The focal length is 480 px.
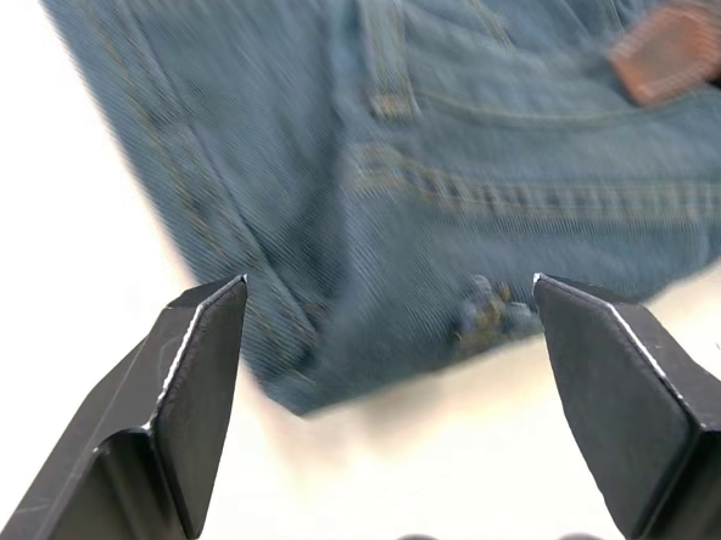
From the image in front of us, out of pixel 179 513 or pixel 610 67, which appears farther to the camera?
pixel 610 67

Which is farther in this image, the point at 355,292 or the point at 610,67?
the point at 610,67

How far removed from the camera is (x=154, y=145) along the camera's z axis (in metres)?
0.122

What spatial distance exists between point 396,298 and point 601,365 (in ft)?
0.166

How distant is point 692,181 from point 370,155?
123 mm

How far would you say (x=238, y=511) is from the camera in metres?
0.107

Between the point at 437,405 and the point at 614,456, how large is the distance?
0.212 feet

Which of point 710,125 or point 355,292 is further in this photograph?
point 710,125

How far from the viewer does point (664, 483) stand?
64 mm

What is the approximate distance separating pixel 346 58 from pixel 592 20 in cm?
12.2

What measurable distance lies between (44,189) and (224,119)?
0.048 metres

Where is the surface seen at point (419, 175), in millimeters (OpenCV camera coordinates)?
(16, -26, 134)

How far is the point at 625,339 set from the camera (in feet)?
0.240

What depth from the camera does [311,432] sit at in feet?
0.390

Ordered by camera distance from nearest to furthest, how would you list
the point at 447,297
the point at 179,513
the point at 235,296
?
the point at 179,513 < the point at 235,296 < the point at 447,297

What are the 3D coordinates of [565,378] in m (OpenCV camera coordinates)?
(0.038, 0.020, 0.089)

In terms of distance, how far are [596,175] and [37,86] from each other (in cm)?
16.9

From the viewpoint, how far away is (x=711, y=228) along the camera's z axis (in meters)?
0.170

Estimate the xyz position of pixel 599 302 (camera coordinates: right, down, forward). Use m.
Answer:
(0.041, 0.006, 0.083)

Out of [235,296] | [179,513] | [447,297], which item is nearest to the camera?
[179,513]

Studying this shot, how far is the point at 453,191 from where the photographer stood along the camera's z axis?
138mm

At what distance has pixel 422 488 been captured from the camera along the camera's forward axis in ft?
0.413

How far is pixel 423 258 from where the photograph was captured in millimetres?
124
